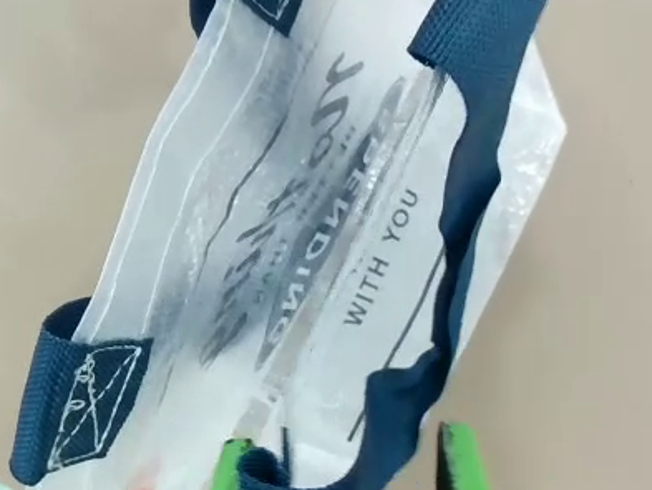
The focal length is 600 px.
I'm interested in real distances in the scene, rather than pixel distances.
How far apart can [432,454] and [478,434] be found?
1.30 inches

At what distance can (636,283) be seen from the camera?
1.141ft

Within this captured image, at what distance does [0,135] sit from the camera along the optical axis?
0.380m

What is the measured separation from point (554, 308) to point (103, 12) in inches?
13.91

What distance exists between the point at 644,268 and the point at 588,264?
41 millimetres

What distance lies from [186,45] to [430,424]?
289mm

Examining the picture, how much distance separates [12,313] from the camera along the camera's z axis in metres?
0.387

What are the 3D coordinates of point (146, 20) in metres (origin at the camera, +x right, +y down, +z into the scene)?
(-0.116, -0.151, 0.366)

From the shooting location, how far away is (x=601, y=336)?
0.352 meters

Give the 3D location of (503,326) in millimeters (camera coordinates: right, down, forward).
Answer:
(111, 49, 358)

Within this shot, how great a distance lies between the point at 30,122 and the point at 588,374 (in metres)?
0.412

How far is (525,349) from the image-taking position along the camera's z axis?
35.8 cm

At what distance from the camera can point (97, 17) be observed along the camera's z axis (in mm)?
369

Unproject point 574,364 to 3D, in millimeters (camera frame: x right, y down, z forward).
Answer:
(160, 73, 355)

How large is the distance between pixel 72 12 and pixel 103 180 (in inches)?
4.90

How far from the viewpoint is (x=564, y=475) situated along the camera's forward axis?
0.360 m

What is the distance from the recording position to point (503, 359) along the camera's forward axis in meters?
0.359

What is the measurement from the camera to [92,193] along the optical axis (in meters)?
0.376
